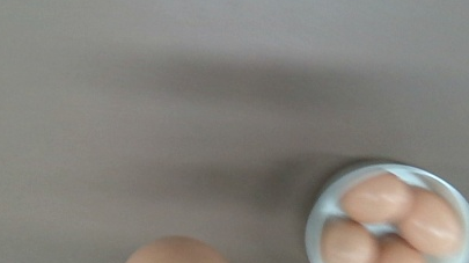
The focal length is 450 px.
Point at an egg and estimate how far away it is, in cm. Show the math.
Position in the image: (379, 198)
Opposite edges: (349, 217), (408, 185)
Size in the image = sqrt((408 - 349)**2 + (217 - 185)**2) = 67 px
Actual size ~ 5.0 cm
Depth = focal length * actual size / size in the image = 450 * 5.0 / 67 = 33.6 cm
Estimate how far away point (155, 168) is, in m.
0.391
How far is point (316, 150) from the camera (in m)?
0.372
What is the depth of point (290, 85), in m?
0.361
